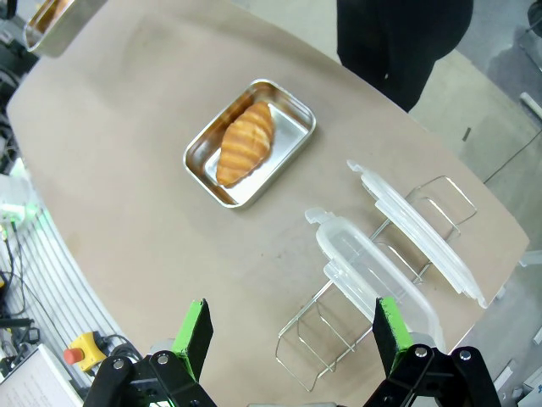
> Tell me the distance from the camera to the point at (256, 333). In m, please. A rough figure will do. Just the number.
0.43
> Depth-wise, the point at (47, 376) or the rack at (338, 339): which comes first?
rack at (338, 339)
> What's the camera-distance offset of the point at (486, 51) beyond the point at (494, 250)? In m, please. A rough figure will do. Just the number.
0.94
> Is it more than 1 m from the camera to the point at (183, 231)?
No.
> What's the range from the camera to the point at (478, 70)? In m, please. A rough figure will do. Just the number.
1.30
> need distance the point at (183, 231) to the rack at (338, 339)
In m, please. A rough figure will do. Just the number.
0.29
